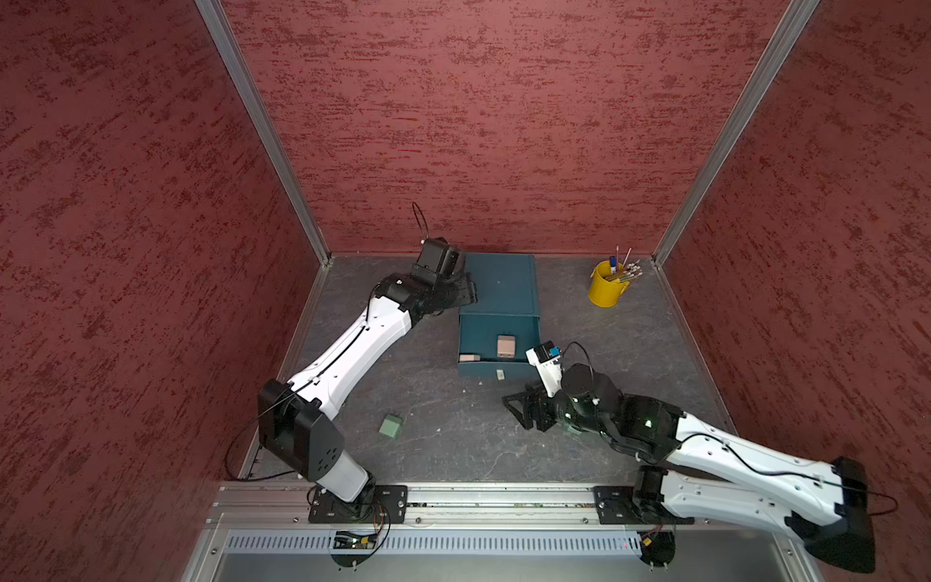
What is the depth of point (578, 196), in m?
1.083
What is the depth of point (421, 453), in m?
0.826
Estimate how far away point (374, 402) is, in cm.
90.5
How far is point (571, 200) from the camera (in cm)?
109.1
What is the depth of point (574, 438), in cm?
85.0
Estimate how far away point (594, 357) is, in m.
0.993
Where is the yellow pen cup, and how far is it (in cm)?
(604, 292), 105.9 cm
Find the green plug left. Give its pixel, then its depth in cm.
(391, 426), 84.2 cm
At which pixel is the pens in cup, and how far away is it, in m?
(626, 270), 0.968 m
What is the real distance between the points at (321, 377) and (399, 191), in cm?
74.3
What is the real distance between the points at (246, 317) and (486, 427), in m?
0.643
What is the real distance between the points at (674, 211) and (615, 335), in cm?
46.1
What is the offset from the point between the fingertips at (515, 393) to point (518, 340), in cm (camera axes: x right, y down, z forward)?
2.1, -8.9, 12.3
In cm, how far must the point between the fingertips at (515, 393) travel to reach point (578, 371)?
20.1
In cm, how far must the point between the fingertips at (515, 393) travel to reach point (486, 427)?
20.7
